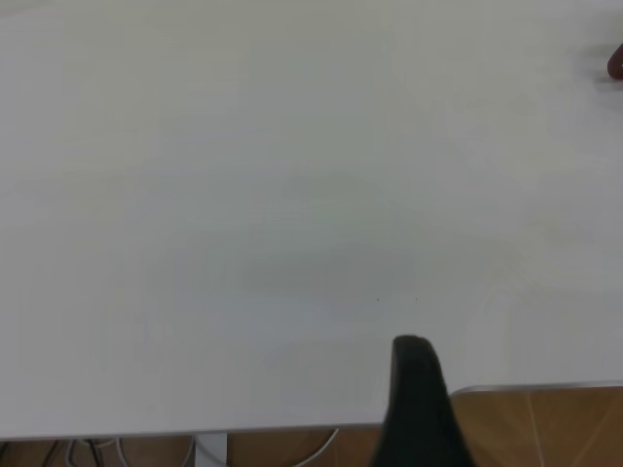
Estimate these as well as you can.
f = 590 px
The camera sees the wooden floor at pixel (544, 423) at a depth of 127.0 centimeters.
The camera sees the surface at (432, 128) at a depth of 56.5 centimeters.
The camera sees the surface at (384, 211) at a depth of 52.6 centimeters.
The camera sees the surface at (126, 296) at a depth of 49.3 centimeters.
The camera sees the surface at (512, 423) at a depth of 126.8 centimeters.
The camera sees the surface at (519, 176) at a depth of 54.1 centimeters.
